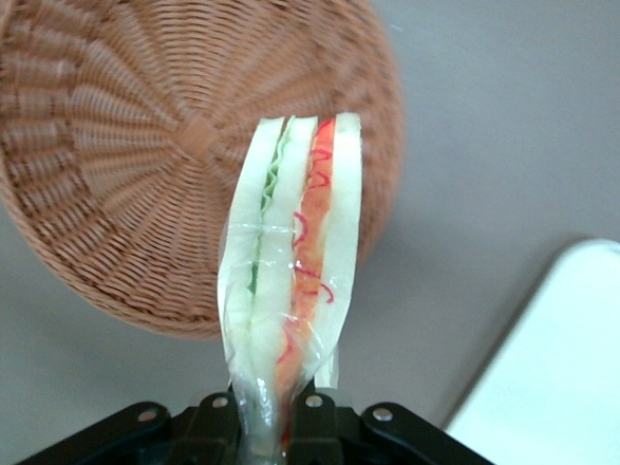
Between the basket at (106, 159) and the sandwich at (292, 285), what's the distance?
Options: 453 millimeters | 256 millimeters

256 millimeters

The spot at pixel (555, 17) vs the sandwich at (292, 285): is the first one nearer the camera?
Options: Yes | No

No

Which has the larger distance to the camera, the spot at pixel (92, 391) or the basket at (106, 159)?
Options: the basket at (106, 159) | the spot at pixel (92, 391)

the spot at pixel (92, 391)

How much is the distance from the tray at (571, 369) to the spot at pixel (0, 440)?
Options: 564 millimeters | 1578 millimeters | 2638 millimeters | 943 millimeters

564 millimeters

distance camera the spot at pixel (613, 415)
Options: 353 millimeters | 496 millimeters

353 millimeters

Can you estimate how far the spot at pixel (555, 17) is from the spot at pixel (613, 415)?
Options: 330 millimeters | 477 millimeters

330 millimeters

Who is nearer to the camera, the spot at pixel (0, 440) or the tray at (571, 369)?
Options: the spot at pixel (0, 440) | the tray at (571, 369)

the tray at (571, 369)

